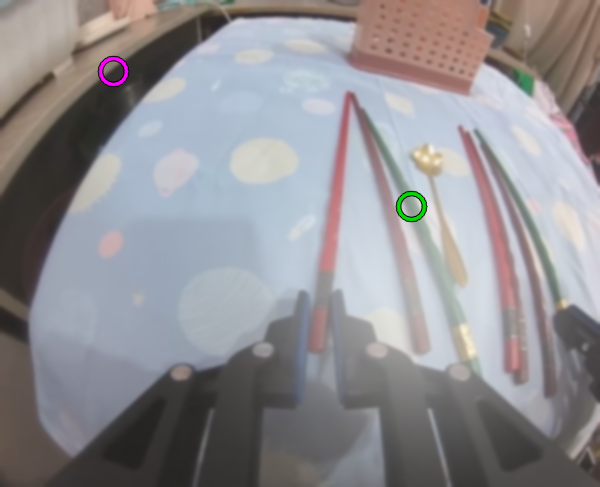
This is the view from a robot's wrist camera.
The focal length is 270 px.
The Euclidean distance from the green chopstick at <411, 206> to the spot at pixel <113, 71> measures 0.539 m.
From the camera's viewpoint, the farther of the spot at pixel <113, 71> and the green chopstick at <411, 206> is the spot at pixel <113, 71>.
